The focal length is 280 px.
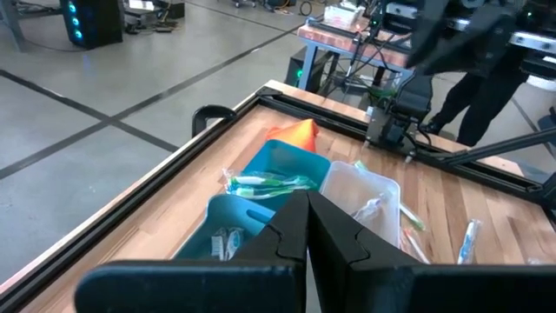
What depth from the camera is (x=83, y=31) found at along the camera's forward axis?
2751mm

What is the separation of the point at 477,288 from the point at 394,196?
0.489 meters

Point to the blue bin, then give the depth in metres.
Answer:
[282,165], 0.557 metres

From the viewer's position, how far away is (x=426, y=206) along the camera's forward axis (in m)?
0.569

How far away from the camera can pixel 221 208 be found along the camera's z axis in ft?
1.287

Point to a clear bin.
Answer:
[360, 196]

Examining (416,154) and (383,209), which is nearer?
(383,209)

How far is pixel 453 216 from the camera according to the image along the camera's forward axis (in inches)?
21.95

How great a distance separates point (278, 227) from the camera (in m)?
0.074

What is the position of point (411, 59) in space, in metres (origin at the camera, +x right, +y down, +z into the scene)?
(0.131, -0.099, 0.278)

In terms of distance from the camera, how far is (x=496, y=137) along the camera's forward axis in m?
2.940

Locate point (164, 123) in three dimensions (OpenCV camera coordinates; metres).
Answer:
(-0.864, -0.269, 2.108)

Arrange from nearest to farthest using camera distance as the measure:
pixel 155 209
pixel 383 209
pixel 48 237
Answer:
1. pixel 155 209
2. pixel 383 209
3. pixel 48 237

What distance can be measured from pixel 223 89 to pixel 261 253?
2798 mm

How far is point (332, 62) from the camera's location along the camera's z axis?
104.43 inches

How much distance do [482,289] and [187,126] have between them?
223.3 cm

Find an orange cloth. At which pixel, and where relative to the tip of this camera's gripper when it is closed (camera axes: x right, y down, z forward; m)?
(298, 131), offset (0.029, -0.076, 0.481)

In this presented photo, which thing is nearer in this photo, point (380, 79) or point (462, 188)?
point (462, 188)

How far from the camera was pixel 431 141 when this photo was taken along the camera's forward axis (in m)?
0.748

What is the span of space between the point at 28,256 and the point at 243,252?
5.188 feet
